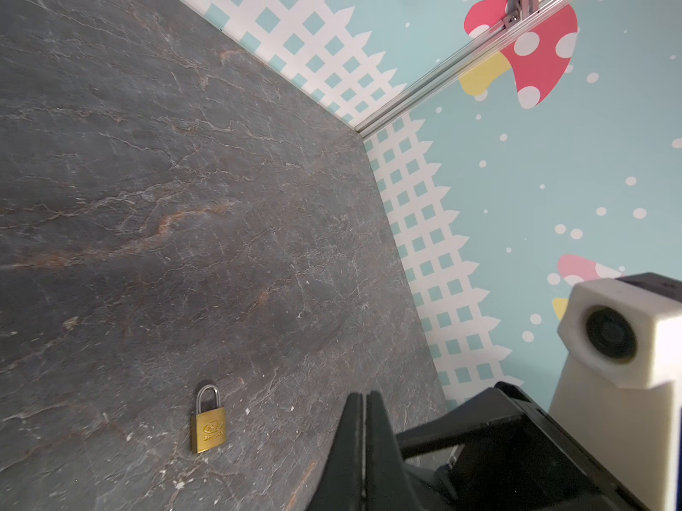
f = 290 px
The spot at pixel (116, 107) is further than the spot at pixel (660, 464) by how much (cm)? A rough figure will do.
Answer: 17 cm
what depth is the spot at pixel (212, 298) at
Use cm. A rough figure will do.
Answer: 28 cm
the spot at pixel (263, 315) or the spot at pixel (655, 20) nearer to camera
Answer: The spot at pixel (263, 315)
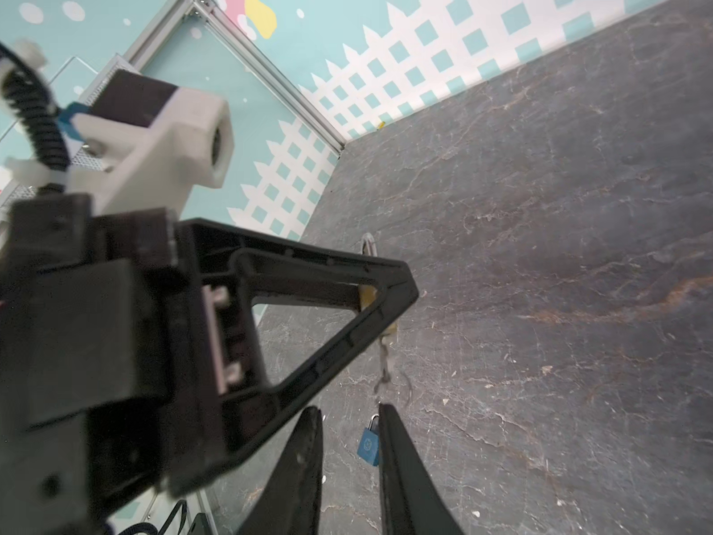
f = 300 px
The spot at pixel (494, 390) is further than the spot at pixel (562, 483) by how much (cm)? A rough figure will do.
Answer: 5 cm
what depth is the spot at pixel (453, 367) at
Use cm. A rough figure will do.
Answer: 29 cm
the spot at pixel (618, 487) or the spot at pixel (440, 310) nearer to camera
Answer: The spot at pixel (618, 487)
